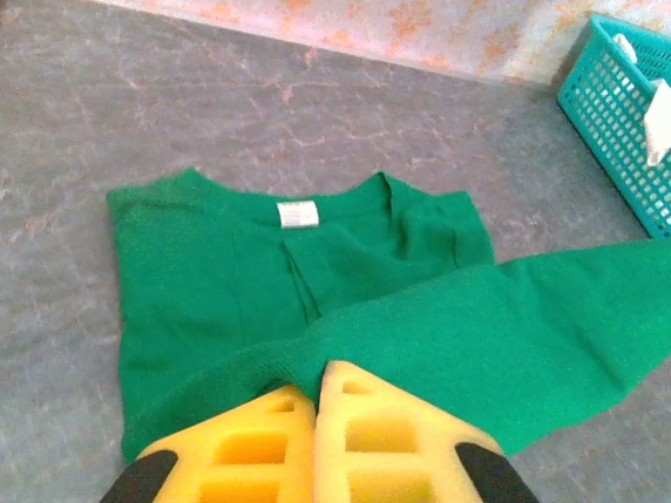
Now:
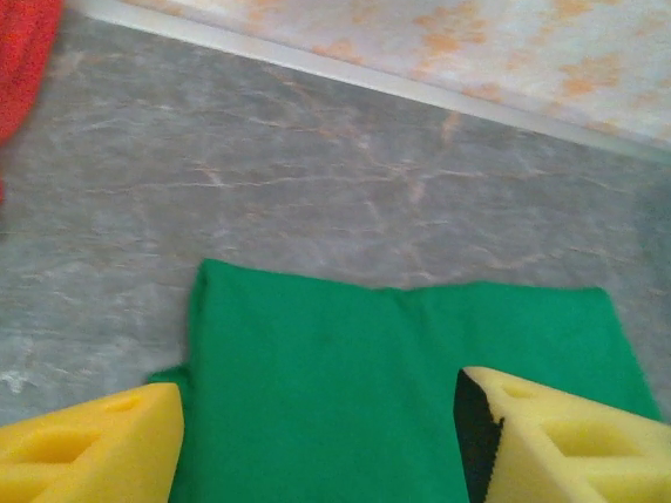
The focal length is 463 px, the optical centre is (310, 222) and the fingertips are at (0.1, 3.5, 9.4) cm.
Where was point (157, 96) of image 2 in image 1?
[82, 34]
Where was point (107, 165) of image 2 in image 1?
[49, 74]
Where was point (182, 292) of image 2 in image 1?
[113, 146]
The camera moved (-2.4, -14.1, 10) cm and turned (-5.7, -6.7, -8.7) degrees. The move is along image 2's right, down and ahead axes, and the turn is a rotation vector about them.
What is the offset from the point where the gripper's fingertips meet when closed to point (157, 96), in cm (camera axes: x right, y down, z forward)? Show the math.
In image 1: (82, 34)
Lens distortion: small
Without the rotation = (82, 34) rotated by (5.7, 6.7, 8.7) degrees = (170, -41)
Disparity in y = -41 − 96 = -137 px
Pixels from centre = -41 − 222 = -263 px
Depth = (focal length × move down − pixels from centre × move ahead) / disparity = (463 × (-14.1) − (-263) × 10) / (-137) = (-6528.3 − (-2630)) / (-137) = -3898.3 / (-137) = 28.5 cm
Right of the camera = (x − centre x) × depth / focal length = (157 − 310) × 28.5 / 463 = -9.4 cm
Down from the camera = (y − centre y) × depth / focal length = (96 − 222) × 28.5 / 463 = -7.8 cm
From the fingertips = (right, down, depth) − fingertips = (-9.4, -7.8, 28.5) − (0.1, 3.5, 9.4) = (-9.5, -11.3, 19.1) cm
Would closing now pinch that exact spot? no
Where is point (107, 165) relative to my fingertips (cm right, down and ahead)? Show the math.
In image 1: (49, 74)
Lens distortion: small
Without the rotation = (49, 74) rotated by (5.7, 6.7, 8.7) degrees = (135, -3)
Disparity in y = -3 − 165 = -168 px
Pixels from centre = -3 − 222 = -225 px
Depth = (focal length × move down − pixels from centre × move ahead) / disparity = (463 × (-14.1) − (-225) × 10) / (-168) = (-6528.3 − (-2250)) / (-168) = -4278.3 / (-168) = 25.5 cm
Right of the camera = (x − centre x) × depth / focal length = (107 − 310) × 25.5 / 463 = -11.2 cm
Down from the camera = (y − centre y) × depth / focal length = (165 − 222) × 25.5 / 463 = -3.1 cm
From the fingertips = (right, down, depth) − fingertips = (-11.2, -3.1, 25.5) − (0.1, 3.5, 9.4) = (-11.3, -6.6, 16.1) cm
Would closing now pinch that exact spot? no
